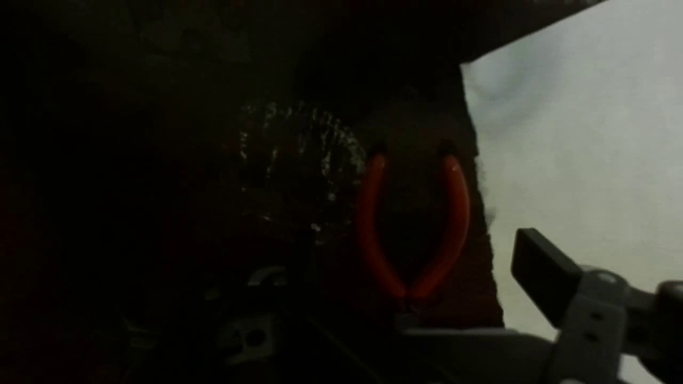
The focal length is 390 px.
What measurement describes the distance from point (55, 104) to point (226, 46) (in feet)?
0.265

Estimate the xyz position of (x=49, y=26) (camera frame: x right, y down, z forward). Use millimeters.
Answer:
(-105, -60, 140)

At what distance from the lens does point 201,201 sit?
0.183 metres

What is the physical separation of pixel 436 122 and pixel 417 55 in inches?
1.05

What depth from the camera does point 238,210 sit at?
0.605 ft

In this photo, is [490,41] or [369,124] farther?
[369,124]

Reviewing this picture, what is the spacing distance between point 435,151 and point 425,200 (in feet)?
0.082

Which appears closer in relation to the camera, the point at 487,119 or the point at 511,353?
the point at 511,353

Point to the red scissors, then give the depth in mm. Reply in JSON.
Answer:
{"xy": [459, 214], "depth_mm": 164}

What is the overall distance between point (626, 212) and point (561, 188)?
31mm

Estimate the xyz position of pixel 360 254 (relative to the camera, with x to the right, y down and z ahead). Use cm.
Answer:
(0.8, 2.9, 19.0)

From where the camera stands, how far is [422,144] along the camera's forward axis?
0.503ft

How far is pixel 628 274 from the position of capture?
0.184 meters

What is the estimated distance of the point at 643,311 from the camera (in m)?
0.112

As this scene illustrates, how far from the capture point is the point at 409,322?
0.213 m

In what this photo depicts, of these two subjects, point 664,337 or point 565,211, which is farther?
point 565,211

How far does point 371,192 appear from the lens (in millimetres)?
164

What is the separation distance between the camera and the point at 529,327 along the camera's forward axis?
0.706ft
